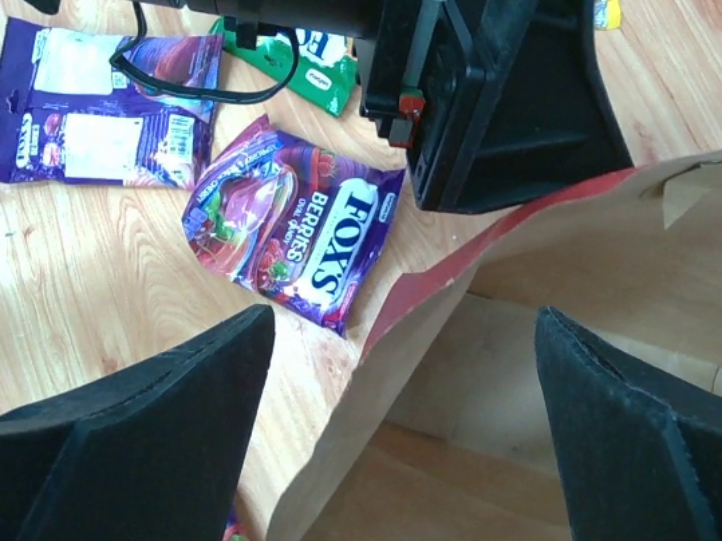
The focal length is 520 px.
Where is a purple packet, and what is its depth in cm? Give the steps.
Position in the image: (287, 217)
Edges: (205, 174), (378, 256)
Size in the image = sqrt((378 - 205)^2 + (256 - 174)^2) = 191 px
Real size ≈ 14.6 cm
Depth = focal length * real size / size in the image = 520 * 14.6 / 191 = 39.7 cm
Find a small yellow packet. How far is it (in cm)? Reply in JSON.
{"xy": [608, 12], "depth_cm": 43.2}
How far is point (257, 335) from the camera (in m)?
0.135
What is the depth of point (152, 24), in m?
0.442
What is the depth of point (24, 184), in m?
0.418
